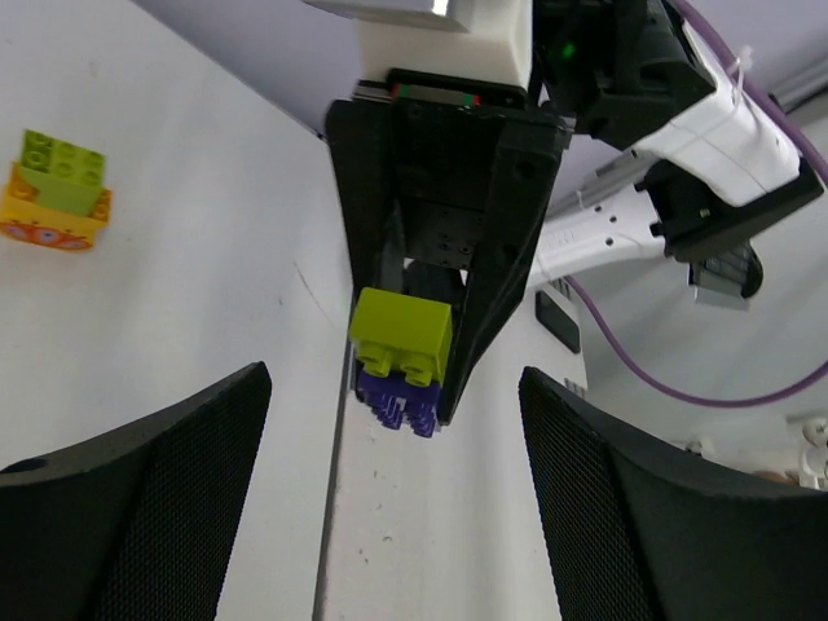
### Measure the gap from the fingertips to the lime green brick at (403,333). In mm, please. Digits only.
25

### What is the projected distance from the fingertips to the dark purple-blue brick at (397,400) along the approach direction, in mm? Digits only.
21

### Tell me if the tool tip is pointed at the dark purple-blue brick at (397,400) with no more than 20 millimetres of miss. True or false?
false

